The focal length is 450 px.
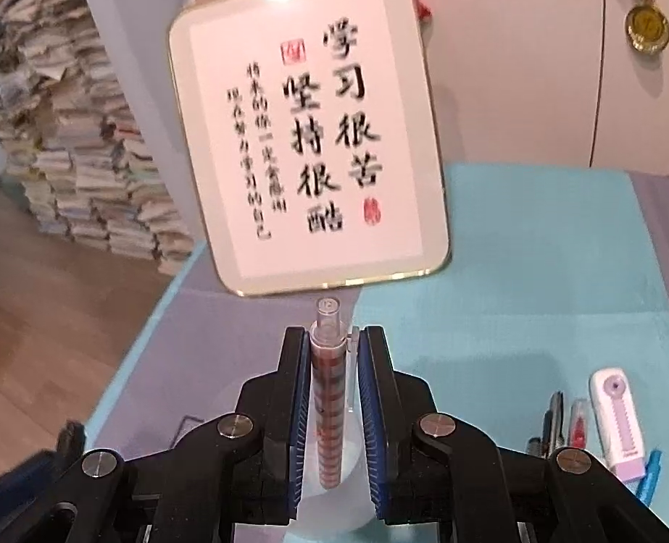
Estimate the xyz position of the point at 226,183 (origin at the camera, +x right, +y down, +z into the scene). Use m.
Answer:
(-0.084, -0.067, 0.335)

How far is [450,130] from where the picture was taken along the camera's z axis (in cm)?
61.3

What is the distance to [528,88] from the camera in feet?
1.72

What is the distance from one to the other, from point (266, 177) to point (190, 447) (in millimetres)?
278

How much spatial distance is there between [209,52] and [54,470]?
11.53 inches

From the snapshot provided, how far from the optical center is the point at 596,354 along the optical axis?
0.879 feet

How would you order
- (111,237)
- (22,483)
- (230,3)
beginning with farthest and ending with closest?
1. (111,237)
2. (230,3)
3. (22,483)

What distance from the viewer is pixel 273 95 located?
1.006 ft

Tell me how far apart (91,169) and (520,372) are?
1.16 meters

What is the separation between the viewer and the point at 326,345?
11.7 cm

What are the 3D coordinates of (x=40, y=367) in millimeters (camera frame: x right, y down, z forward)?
(-820, 292, 1045)

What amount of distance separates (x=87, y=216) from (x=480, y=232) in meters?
1.27

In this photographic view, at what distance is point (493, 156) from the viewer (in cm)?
62.0

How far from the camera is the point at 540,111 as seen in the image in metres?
0.54

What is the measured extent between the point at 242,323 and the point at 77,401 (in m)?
0.87

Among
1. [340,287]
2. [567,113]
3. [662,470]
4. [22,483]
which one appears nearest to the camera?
[22,483]

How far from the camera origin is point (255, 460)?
7.7cm

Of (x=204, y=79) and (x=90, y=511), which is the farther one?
(x=204, y=79)

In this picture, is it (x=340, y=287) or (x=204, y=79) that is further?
(x=340, y=287)

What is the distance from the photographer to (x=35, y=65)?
0.84 meters

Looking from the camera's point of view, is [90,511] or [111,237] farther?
[111,237]

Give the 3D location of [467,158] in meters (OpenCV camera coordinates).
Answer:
(0.202, -0.167, 0.639)

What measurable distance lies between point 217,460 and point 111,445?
0.927 ft
